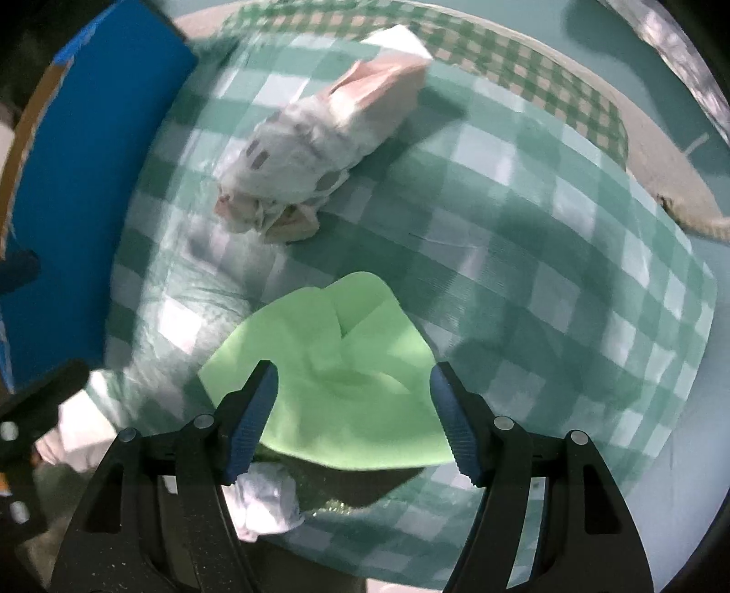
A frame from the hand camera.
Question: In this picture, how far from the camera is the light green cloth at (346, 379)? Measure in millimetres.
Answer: Close to 133 millimetres.

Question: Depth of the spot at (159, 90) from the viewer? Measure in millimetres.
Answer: That's 139 millimetres.

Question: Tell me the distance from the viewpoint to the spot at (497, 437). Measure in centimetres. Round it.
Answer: Maybe 7 centimetres.

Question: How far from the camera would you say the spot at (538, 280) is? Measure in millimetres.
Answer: 133 millimetres or so.

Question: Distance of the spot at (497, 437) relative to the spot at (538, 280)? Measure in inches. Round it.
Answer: Just about 4 inches.

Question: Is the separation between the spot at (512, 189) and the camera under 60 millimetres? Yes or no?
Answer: No.

